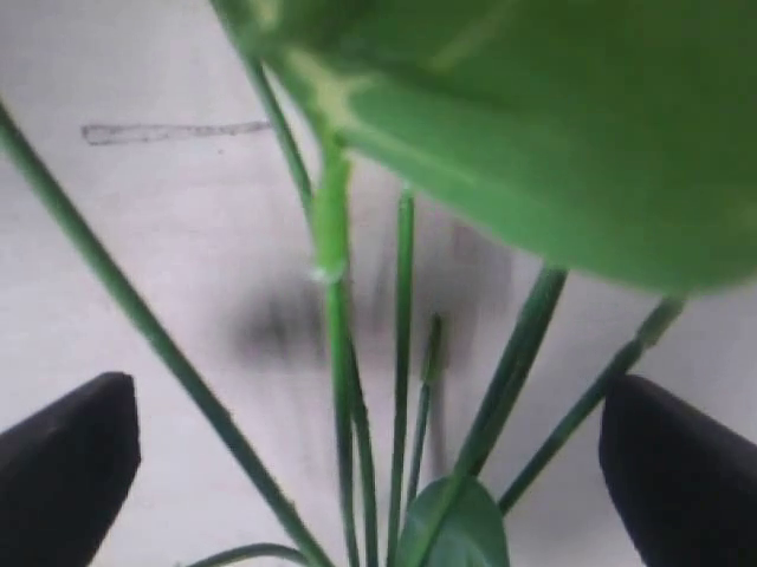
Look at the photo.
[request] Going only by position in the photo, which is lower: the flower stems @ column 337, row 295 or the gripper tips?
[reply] the gripper tips
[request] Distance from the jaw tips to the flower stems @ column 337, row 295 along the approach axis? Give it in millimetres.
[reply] 35mm
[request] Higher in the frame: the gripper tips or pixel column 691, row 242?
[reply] pixel column 691, row 242
